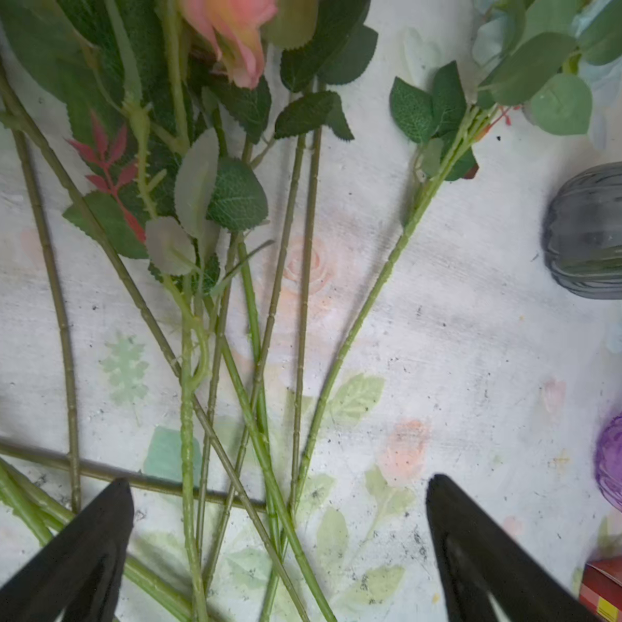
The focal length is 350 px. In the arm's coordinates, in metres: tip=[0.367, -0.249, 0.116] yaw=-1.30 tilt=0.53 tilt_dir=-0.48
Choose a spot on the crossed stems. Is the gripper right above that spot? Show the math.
Crossed stems: at (185, 403)
Where the gripper would land: (215, 384)
Offset right in the picture ≈ -0.018 m
Offset up in the picture ≈ -0.001 m
Picture right, in the arm's axes = (cos(yaw), sin(yaw)) = (cos(-1.30), sin(-1.30)) = (0.267, -0.964)
Picture up, in the arm's axes = (-sin(yaw), cos(yaw)) = (0.964, 0.267)
Move = offset right · picture right + offset up · picture up = -0.018 · (0.267, -0.964) + (-0.001) · (0.964, 0.267) = (-0.006, 0.017) m
Target = tip + move = (0.367, -0.249) + (-0.006, 0.017) = (0.361, -0.232) m
Distance to move = √((-0.006)² + 0.017²) = 0.018 m
Lined up (within 0.02 m)? 0.018 < 0.02, so yes
